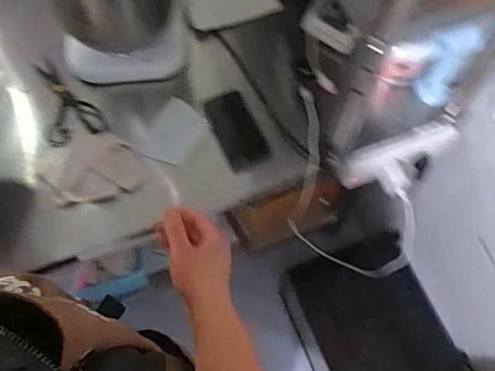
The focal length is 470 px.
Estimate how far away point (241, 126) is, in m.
0.869
